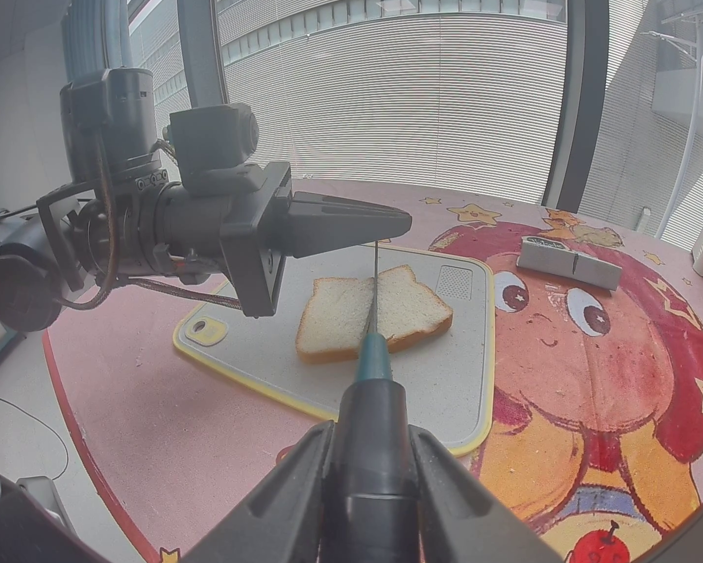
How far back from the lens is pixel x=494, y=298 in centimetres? approx. 20.1 centimeters
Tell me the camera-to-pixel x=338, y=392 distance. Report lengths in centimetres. approx. 14.7 centimeters
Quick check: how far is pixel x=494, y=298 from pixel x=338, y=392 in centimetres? approx. 15.2 centimeters
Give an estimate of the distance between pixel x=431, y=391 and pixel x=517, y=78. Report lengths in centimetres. approx. 89.5 centimeters
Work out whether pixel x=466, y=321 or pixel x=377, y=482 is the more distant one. pixel x=466, y=321
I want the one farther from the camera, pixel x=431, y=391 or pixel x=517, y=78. pixel x=517, y=78
